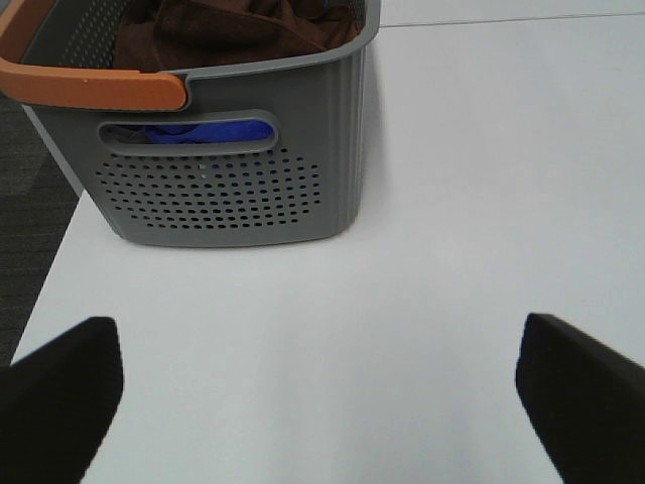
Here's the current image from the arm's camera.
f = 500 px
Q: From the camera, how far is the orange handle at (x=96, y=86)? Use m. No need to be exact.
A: 0.30 m
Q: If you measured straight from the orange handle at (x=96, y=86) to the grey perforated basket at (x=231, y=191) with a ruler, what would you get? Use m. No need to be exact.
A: 0.12 m
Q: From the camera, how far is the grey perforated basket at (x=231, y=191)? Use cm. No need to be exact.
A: 38 cm
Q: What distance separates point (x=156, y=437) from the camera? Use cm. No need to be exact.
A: 35 cm
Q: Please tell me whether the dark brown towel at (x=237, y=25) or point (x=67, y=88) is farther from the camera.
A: The dark brown towel at (x=237, y=25)
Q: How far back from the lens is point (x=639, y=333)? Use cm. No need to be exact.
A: 38 cm
